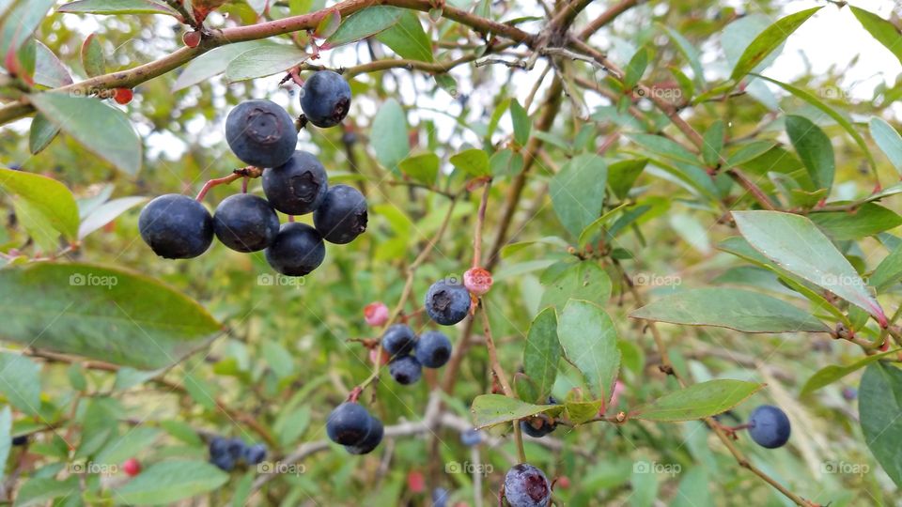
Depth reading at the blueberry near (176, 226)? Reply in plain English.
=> From the viewpoint of this photo, the blueberry near (176, 226) is 102 mm away.
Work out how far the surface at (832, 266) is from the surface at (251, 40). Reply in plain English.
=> The surface at (832, 266) and the surface at (251, 40) sit about 98 mm from each other.
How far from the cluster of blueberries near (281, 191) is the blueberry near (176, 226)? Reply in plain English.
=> A straight line from the blueberry near (176, 226) to the cluster of blueberries near (281, 191) would be 18 mm long.
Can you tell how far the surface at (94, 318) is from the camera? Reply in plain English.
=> The surface at (94, 318) lies at roughly 81 mm from the camera.
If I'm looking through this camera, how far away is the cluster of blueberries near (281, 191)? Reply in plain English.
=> The range from the camera to the cluster of blueberries near (281, 191) is 103 mm.
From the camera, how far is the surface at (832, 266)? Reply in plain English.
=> The range from the camera to the surface at (832, 266) is 102 mm.
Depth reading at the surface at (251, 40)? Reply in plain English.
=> Along the camera's viewing axis, the surface at (251, 40) is 99 mm out.
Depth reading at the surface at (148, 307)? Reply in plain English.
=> The surface at (148, 307) lies at roughly 83 mm from the camera.
